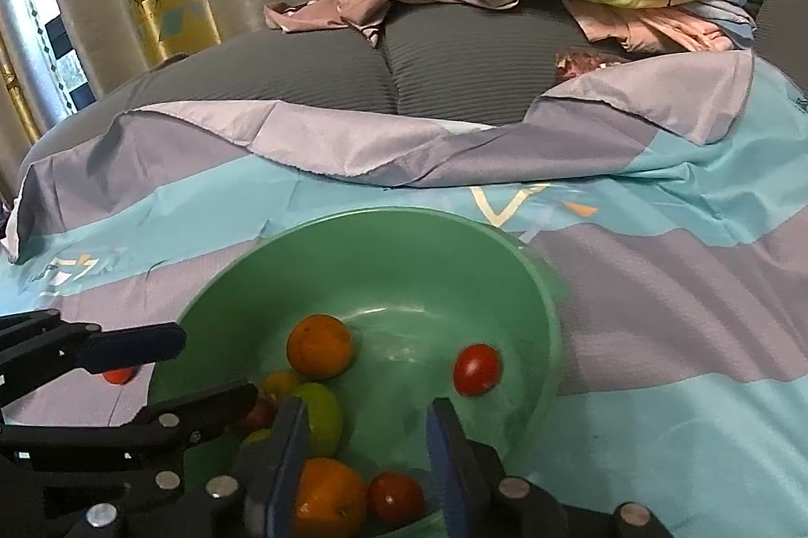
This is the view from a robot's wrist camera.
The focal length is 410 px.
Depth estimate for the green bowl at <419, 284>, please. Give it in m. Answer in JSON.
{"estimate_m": 0.264}
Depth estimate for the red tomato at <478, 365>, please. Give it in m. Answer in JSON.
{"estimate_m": 0.219}
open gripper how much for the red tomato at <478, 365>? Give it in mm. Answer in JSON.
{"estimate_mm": 27}
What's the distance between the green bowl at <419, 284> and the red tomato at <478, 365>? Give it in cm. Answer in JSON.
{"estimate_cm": 7.0}
